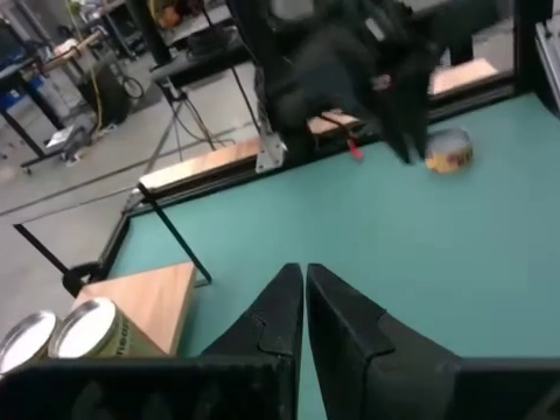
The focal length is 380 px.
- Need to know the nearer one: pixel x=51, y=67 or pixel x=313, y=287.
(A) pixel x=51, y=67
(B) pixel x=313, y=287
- B
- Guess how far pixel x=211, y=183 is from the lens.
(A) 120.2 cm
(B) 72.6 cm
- B
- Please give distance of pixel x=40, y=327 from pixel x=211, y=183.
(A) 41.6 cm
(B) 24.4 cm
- A
